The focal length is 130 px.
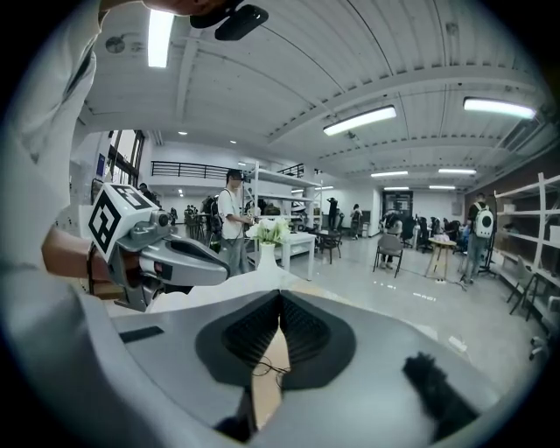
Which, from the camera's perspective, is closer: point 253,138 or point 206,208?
point 253,138

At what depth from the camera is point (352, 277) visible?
214.6 centimetres

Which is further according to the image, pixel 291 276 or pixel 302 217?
pixel 302 217

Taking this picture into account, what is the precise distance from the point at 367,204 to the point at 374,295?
175.96 inches

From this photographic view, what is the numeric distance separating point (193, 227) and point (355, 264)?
4558mm

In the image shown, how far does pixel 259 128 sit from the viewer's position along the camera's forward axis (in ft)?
7.761

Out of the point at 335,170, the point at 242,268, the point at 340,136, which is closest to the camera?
the point at 242,268

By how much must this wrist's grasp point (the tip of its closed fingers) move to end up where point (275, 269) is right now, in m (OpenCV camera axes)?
(-0.026, 0.131, 0.407)

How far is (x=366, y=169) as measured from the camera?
168.18 inches

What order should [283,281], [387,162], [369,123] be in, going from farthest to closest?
[387,162]
[369,123]
[283,281]

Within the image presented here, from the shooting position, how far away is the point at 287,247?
5.401 ft

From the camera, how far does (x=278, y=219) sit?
50.6cm

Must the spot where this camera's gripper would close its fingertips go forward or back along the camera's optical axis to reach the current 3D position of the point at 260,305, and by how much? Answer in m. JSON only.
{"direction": "back", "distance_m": 0.025}

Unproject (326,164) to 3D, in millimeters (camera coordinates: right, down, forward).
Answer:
(1481, -2063, 4106)

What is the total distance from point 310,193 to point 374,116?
2.413 meters

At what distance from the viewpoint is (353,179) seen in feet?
16.472

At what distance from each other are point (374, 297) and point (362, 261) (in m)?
1.489

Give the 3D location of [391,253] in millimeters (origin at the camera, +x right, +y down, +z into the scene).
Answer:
(1992, 529, 1981)

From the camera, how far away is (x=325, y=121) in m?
2.077

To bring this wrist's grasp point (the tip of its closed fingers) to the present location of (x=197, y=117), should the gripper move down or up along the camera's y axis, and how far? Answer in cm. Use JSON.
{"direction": "up", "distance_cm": 200.3}

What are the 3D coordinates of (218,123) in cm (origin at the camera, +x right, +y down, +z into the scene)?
(-127.0, -197.3, 203.3)

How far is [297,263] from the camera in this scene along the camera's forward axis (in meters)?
2.778

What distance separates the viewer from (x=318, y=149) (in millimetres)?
3269

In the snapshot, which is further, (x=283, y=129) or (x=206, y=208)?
(x=206, y=208)

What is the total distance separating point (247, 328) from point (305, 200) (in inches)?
128.32

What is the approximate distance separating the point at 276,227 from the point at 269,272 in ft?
0.598

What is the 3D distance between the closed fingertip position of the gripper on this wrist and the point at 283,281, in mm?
545
